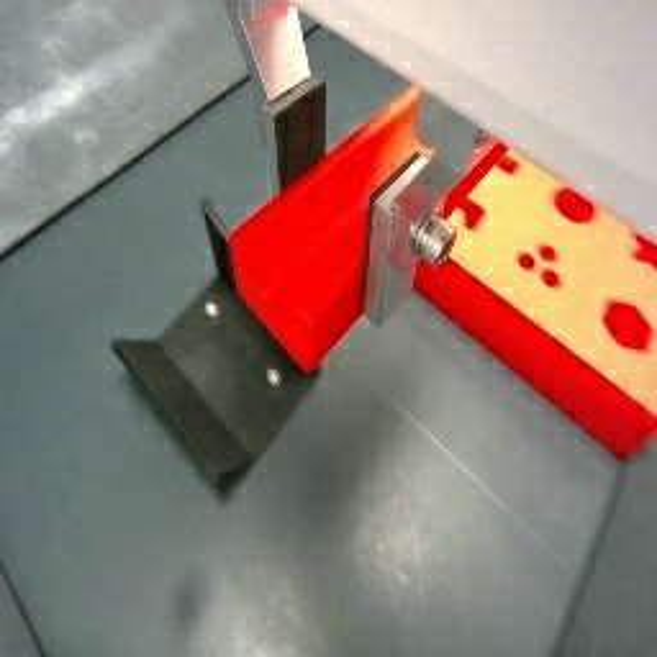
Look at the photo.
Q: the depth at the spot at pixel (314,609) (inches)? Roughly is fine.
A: It's about 10 inches away.
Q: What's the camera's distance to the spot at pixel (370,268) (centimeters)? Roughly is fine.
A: The camera is 13 centimeters from the spot at pixel (370,268).
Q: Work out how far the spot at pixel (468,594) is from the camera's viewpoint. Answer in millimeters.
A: Roughly 260 millimeters.
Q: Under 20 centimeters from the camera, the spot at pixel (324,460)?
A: no
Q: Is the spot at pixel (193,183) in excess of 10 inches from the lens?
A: yes
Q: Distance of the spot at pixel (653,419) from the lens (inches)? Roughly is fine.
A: I'd say 10 inches.
